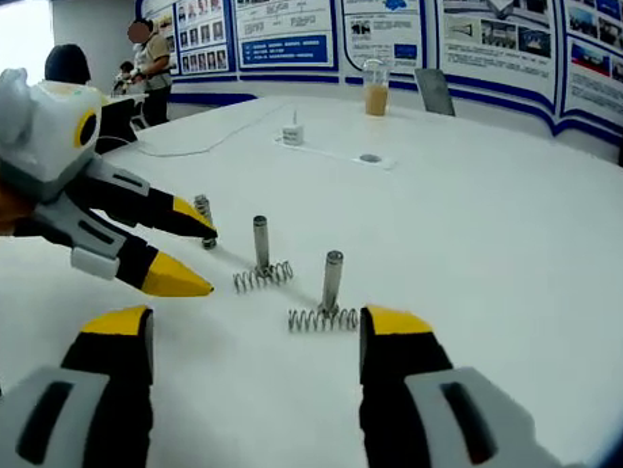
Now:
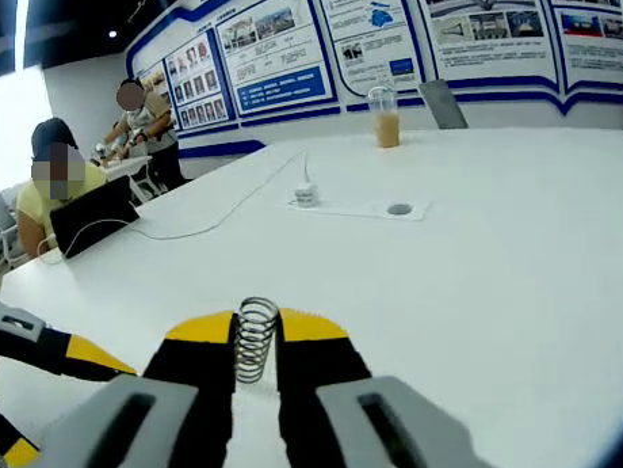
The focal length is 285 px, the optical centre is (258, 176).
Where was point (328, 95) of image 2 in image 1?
[329, 64]
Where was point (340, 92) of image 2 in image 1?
[342, 63]
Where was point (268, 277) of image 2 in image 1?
[250, 187]
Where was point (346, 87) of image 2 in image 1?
[348, 59]
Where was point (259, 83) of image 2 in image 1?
[264, 41]
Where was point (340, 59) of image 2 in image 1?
[348, 32]
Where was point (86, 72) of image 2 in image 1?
[94, 7]
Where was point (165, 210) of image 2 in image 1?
[163, 135]
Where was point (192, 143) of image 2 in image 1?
[188, 88]
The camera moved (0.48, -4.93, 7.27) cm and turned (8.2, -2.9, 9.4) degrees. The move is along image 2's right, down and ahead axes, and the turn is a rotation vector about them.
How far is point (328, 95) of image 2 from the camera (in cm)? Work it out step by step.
Same point in image 1: (329, 64)
Lens distortion: too large to triangulate
Estimated depth ≈ 228.7 cm
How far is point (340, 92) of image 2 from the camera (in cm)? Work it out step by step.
Same point in image 1: (342, 63)
Lens distortion: too large to triangulate
Estimated depth ≈ 220.1 cm
